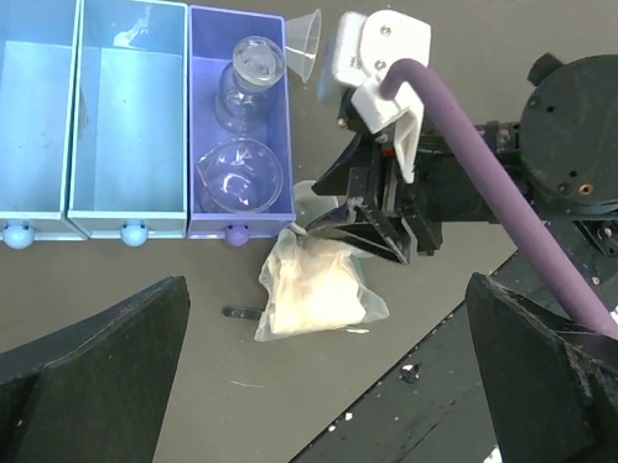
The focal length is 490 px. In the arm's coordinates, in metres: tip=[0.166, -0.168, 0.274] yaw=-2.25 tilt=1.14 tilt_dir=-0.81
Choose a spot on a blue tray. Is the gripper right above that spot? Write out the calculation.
Blue tray: at (0, 182)
Going straight down, the gripper lands at: (237, 327)
Gap right in the image ≈ -0.186 m
Gap up in the image ≈ 0.104 m
Image right, in the arm's axes = (cos(yaw), sin(yaw)) = (cos(-2.25), sin(-2.25)) = (-0.628, -0.778)
Image up, in the arm's axes = (-sin(yaw), cos(yaw)) = (0.778, -0.628)
Move = gap right · image right + gap up · image up = -0.186 · (-0.628, -0.778) + 0.104 · (0.778, -0.628) = (0.198, 0.079) m
Target = tip + move = (0.166, -0.168) + (0.198, 0.079) = (0.364, -0.089) m
Length of the move = √(0.198² + 0.079²) = 0.213 m
Lined up (within 0.02 m)? 0.213 ≥ 0.02, so no
